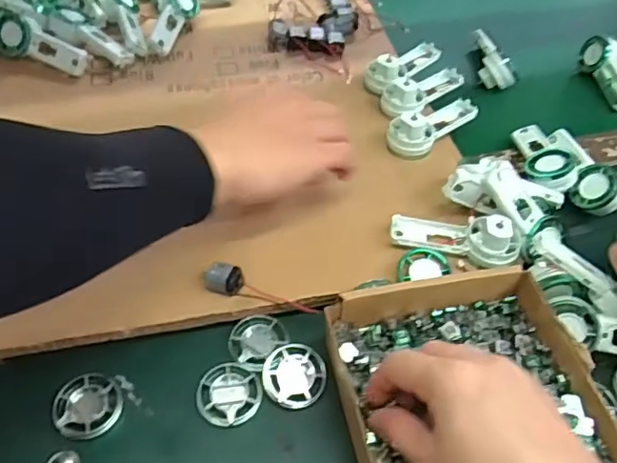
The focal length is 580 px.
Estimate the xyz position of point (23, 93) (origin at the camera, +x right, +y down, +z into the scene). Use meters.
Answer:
(-0.265, -0.128, 0.535)

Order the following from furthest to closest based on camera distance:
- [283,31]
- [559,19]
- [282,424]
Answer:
[559,19] > [283,31] > [282,424]

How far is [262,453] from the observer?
1.159 ft

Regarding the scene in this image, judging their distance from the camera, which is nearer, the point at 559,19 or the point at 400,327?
the point at 400,327

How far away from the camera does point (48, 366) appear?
377mm

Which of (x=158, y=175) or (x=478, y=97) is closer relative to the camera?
(x=158, y=175)

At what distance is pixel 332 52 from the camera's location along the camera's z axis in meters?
0.580

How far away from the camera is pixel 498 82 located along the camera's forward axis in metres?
0.586

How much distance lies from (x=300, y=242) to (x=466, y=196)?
0.130 meters

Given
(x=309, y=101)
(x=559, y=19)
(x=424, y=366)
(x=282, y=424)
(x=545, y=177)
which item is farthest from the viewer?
(x=559, y=19)

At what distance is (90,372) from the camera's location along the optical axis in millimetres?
371

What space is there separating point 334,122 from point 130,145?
172 millimetres

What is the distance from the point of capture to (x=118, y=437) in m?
0.352

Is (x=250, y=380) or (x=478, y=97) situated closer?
(x=250, y=380)

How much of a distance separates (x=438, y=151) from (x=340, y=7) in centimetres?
23.4

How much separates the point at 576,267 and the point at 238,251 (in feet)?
0.799

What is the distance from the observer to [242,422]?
35.8 centimetres

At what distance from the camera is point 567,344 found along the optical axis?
0.355 metres

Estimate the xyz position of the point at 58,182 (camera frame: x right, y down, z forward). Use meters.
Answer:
(-0.117, -0.023, 0.269)

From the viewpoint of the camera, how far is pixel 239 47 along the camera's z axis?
602mm

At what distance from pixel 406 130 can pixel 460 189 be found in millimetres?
86

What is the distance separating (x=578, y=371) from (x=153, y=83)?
0.438 metres

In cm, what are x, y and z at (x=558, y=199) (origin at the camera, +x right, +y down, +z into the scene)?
(20.3, -2.6, 46.9)
